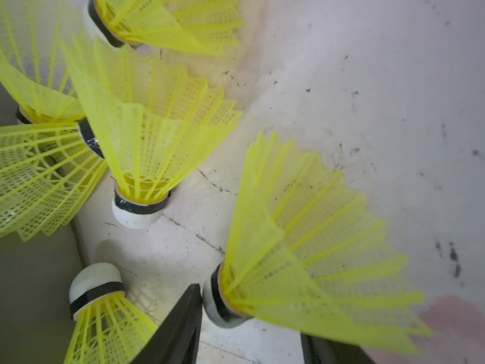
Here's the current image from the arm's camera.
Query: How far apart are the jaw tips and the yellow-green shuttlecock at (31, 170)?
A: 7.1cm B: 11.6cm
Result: B: 11.6cm
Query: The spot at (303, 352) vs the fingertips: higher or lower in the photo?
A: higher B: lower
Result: B: lower
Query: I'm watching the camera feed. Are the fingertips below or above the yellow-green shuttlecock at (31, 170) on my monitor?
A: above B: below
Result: B: below
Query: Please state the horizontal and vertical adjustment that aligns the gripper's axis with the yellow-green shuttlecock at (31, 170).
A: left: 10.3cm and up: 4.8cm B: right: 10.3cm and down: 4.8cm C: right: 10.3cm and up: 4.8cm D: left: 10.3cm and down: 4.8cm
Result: A: left: 10.3cm and up: 4.8cm
